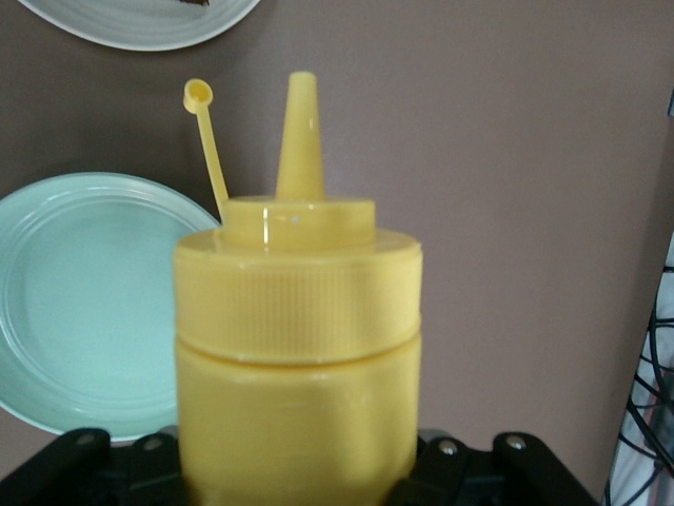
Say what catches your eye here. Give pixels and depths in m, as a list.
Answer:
- yellow squeeze bottle (297, 349): 0.078 m
- mint-green plate (85, 306): 0.299 m

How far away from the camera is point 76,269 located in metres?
0.291

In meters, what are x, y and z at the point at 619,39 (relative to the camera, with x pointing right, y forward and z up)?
(0.241, 0.347, 0.185)

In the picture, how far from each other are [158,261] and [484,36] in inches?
12.11

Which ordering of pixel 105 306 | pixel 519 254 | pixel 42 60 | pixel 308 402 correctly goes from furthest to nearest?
pixel 519 254 → pixel 105 306 → pixel 42 60 → pixel 308 402

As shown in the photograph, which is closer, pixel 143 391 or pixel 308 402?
pixel 308 402

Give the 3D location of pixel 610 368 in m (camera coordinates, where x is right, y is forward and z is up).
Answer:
(0.289, 0.431, -0.121)

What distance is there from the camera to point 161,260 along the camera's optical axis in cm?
30.0

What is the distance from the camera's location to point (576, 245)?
0.386 metres

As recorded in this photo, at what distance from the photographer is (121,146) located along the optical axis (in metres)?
0.284

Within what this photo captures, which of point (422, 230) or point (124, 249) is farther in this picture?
point (422, 230)

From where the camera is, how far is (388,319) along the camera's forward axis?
4.53 inches

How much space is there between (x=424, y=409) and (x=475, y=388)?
0.179ft

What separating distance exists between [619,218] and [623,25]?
0.554 ft

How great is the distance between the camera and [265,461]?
0.083m

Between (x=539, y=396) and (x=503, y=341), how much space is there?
3.31 inches

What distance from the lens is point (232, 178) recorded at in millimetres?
305

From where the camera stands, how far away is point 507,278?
37.8cm
